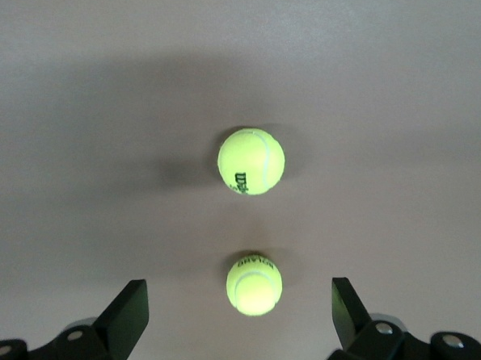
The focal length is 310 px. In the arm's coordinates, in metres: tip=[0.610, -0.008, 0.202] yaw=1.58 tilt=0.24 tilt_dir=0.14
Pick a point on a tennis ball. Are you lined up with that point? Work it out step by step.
Tennis ball: at (251, 160)
Spot straight below the gripper: (242, 181)
Error right in the picture ≈ 0.008 m
Error up in the picture ≈ 0.020 m
Picture right, in the arm's axes = (cos(yaw), sin(yaw)) = (cos(1.58), sin(1.58)) = (-0.009, 1.000)
Picture up, in the arm's axes = (-sin(yaw), cos(yaw)) = (-1.000, -0.009)
Move = error right · picture right + error up · picture up = 0.008 · (-0.009, 1.000) + 0.020 · (-1.000, -0.009) = (-0.020, 0.008) m
Target = tip + move = (0.610, -0.008) + (-0.020, 0.008) = (0.590, 0.000) m
Distance to move = √((-0.020)² + 0.008²) = 0.022 m
Lined up (within 0.02 m)? 0.022 ≥ 0.02, so no
